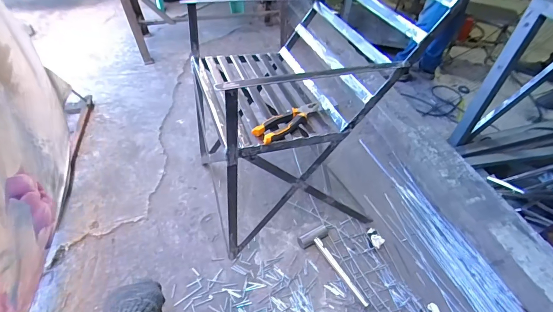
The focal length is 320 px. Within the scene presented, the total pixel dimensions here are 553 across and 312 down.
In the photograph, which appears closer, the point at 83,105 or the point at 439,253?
the point at 439,253

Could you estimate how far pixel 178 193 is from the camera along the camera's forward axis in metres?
1.132

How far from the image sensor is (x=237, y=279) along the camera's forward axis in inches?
36.16

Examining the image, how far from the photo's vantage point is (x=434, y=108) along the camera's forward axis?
1970 millimetres

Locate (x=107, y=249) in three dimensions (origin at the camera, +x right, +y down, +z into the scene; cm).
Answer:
(-51.0, 28.1, 98.0)

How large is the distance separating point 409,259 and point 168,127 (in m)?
1.036

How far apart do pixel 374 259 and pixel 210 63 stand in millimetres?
749

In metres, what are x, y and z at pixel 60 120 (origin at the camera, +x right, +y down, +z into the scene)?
(-0.794, -0.130, 1.193)

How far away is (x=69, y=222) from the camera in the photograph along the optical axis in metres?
1.041

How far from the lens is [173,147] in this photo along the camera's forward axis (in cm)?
129.1

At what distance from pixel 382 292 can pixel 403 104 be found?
77.6cm

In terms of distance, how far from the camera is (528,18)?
3.496 ft

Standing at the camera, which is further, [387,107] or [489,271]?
[387,107]

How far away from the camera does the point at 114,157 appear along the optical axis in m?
1.242

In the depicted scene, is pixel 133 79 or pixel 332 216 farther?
pixel 133 79

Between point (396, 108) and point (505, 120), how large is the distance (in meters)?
1.220

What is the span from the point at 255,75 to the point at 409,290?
0.742 metres

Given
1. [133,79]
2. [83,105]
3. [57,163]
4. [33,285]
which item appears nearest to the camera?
[33,285]

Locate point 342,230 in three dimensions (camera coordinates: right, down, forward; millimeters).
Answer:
(210, 238, 1036)

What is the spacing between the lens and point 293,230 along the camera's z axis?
104.3cm

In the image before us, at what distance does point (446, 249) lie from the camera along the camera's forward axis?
3.326 feet

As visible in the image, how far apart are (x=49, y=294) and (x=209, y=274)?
427 mm

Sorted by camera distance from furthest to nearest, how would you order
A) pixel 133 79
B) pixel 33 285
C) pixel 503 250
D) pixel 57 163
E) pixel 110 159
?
1. pixel 133 79
2. pixel 110 159
3. pixel 57 163
4. pixel 503 250
5. pixel 33 285
